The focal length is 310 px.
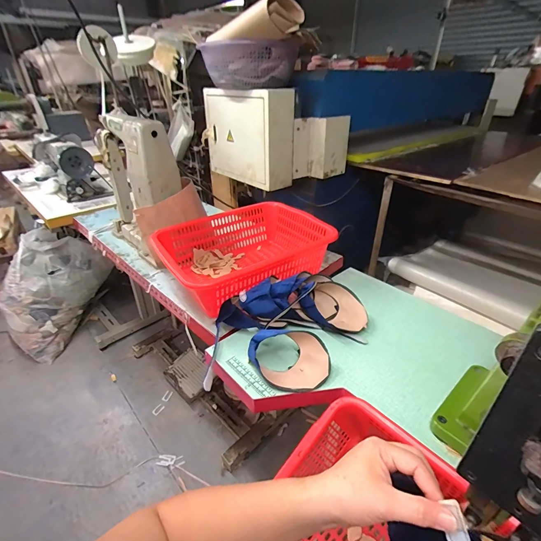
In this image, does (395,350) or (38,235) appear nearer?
(395,350)

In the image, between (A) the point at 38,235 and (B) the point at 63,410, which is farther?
(A) the point at 38,235

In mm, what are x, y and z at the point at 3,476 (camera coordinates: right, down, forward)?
(-934, 724, 1083)

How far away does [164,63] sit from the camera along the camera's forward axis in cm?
203.4

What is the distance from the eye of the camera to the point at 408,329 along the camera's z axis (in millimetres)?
688

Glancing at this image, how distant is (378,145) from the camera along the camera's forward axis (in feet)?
6.520

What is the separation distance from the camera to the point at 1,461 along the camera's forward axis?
114.5 cm

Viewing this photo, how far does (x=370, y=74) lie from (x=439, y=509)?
1711 millimetres

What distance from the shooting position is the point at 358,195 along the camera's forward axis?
157.9cm

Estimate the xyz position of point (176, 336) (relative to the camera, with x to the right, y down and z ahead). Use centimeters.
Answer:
(-49.7, 34.9, 164.0)

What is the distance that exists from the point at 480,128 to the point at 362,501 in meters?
2.618

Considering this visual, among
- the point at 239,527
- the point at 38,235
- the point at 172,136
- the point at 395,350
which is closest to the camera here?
the point at 239,527

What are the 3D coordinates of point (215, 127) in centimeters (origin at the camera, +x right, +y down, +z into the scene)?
(-25.1, -65.5, 141.0)

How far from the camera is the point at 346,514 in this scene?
10.79 inches

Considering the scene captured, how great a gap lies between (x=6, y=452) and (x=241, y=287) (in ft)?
4.033

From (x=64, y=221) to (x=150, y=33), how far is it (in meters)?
1.583

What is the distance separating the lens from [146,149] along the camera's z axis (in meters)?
0.774

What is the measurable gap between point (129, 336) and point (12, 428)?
0.575m

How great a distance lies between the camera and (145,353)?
1558mm

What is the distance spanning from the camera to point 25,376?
142.8cm

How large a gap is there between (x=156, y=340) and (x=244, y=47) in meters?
1.339

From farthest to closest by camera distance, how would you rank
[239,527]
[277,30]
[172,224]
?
[277,30], [172,224], [239,527]

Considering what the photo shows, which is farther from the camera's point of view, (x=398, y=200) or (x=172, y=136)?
(x=172, y=136)
